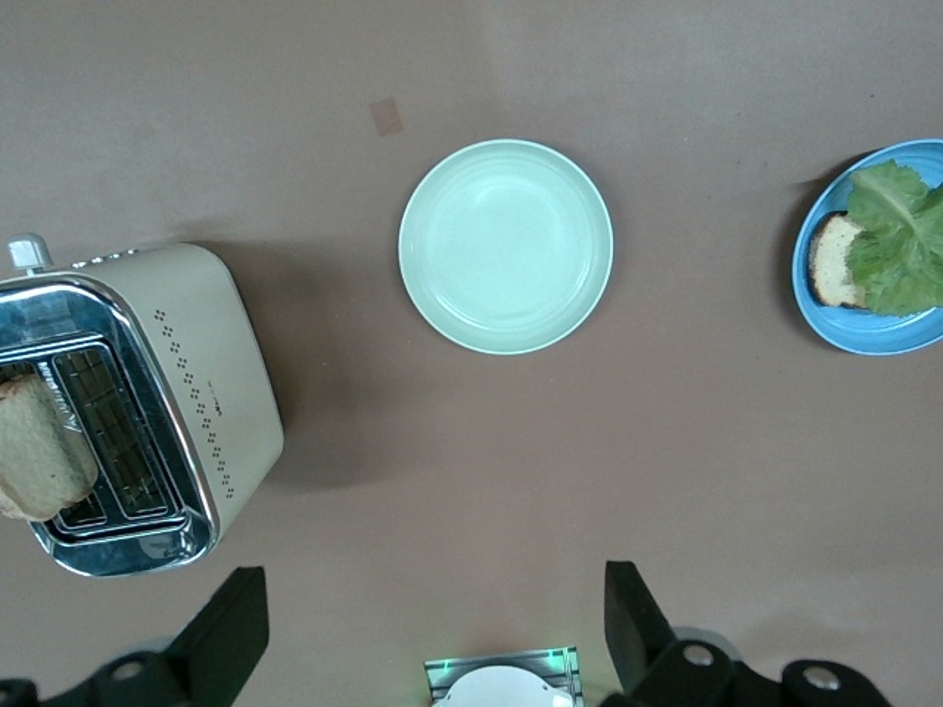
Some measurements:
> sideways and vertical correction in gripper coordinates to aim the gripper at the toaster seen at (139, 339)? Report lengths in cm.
Left 23.0 centimeters, then up 5.5 centimeters
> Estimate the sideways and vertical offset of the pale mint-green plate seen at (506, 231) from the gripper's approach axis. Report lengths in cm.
Right 3.8 centimeters, then up 14.9 centimeters
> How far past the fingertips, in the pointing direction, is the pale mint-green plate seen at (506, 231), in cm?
39.1 centimeters
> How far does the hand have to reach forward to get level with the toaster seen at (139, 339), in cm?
24.5 centimeters
